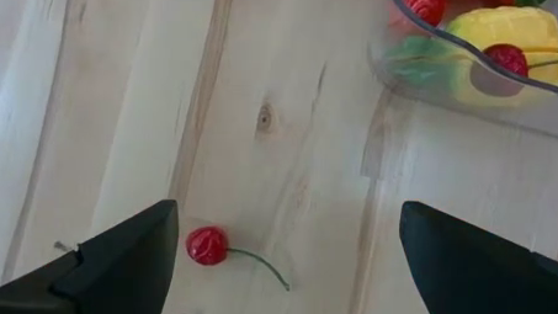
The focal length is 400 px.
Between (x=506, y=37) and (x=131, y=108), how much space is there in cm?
20.9

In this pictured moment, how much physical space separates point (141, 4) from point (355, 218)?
19.1 centimetres

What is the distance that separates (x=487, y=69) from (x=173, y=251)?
155 mm

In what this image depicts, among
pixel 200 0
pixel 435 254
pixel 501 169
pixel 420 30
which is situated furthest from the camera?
pixel 200 0

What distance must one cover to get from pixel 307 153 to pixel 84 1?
179 millimetres

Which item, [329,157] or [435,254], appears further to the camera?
[329,157]

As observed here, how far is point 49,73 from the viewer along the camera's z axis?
253 millimetres

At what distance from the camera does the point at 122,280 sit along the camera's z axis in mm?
71

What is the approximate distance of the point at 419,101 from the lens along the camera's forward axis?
23.4 cm

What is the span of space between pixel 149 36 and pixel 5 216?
0.149 meters

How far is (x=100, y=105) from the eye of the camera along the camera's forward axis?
249 millimetres

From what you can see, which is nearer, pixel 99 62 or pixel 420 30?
pixel 420 30

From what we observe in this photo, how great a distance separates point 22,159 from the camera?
0.250 metres

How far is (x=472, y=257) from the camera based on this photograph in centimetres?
7.9

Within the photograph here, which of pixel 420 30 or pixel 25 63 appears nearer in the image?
pixel 420 30

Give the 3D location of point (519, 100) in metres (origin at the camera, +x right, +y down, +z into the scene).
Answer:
(0.131, -0.031, 0.224)

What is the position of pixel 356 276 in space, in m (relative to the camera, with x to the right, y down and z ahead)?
(0.043, 0.067, 0.229)

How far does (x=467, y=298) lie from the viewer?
0.082 m

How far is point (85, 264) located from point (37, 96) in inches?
9.13

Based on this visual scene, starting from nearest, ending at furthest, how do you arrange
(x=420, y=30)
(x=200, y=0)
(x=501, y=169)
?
1. (x=420, y=30)
2. (x=501, y=169)
3. (x=200, y=0)

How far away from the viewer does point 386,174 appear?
0.764ft

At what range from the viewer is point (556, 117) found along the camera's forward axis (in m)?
0.228

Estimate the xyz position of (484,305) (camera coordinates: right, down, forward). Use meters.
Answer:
(0.038, 0.028, 0.077)
